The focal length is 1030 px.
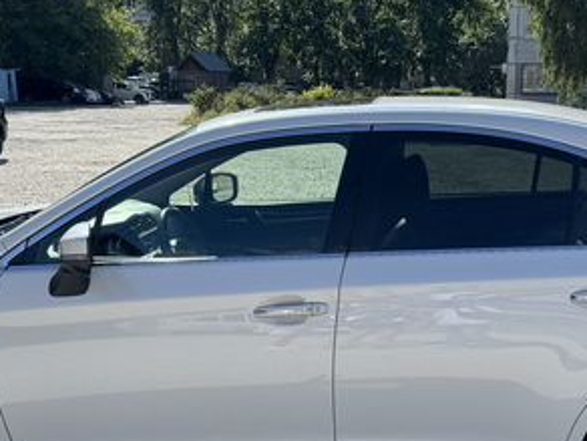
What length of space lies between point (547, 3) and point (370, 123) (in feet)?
115

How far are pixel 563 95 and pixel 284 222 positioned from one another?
124 feet

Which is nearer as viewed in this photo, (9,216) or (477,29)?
(9,216)

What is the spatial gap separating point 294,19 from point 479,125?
70292mm

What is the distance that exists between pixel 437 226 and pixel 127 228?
3.81 feet

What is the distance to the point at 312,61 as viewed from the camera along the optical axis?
73.7 meters

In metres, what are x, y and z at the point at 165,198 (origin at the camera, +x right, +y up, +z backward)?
(-0.49, 0.08, -3.99)

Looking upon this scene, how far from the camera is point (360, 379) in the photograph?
3562mm

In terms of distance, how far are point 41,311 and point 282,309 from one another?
898 millimetres

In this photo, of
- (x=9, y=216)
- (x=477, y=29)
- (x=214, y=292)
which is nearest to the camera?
(x=214, y=292)

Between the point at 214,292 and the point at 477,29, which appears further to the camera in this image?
the point at 477,29

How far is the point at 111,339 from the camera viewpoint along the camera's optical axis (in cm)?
374

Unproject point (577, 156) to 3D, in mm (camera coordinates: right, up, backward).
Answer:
(1033, 233, -3694)

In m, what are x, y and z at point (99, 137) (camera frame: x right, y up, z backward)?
(-5.24, 2.21, -28.39)

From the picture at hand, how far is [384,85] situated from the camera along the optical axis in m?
69.3

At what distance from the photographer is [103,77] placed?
210ft

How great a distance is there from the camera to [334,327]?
3.57 metres

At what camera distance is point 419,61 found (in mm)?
70730

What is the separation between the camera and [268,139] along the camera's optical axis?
389cm

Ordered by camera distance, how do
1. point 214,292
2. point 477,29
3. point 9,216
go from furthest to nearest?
point 477,29, point 9,216, point 214,292

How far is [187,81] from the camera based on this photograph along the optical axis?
259 ft

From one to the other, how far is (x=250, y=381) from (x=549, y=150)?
1.37 metres
